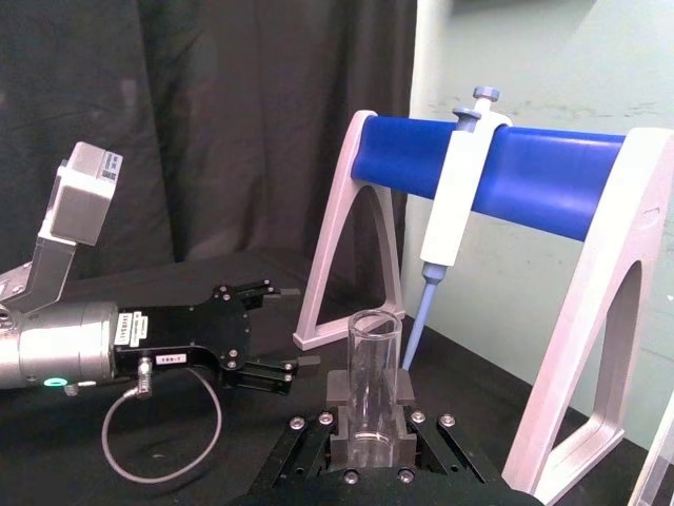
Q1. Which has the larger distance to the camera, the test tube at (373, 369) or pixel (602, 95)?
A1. pixel (602, 95)

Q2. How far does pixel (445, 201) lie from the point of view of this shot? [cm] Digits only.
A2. 32.2

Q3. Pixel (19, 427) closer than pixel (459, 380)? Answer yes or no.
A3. yes

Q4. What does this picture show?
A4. A gripper in the foreground holds a clear tube on a black-covered table, with another robot arm to the left and a pipette hanging on a blue and light-coloured stand to the right.

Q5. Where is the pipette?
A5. The pipette is hanging on the blue bar of the stand.

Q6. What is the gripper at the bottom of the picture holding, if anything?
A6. It is holding a clear, empty-looking tube upright between its jaws.

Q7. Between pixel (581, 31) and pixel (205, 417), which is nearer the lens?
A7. pixel (205, 417)

